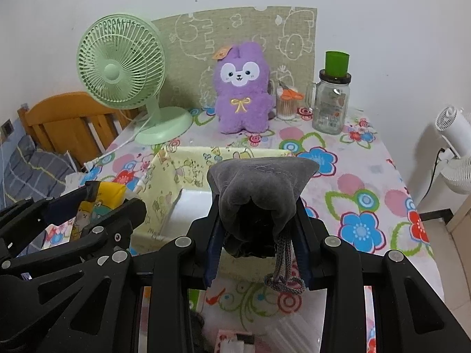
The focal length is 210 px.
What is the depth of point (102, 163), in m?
0.428
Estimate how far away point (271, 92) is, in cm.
52.2
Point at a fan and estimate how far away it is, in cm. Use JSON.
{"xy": [120, 53], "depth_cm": 31.0}
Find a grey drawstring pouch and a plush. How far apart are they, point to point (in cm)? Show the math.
Grey drawstring pouch: pixel (257, 192), depth ≈ 9.0 cm
Plush: pixel (242, 74), depth ≈ 46.3 cm
Offset in the image plane ≈ 18.5 cm
Depth offset = 46.3 - 9.0 = 37.3 cm
Total distance = √(offset in the image plane² + depth offset²) = √(18.5² + 37.3²) = 41.6 cm
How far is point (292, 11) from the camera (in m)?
0.442
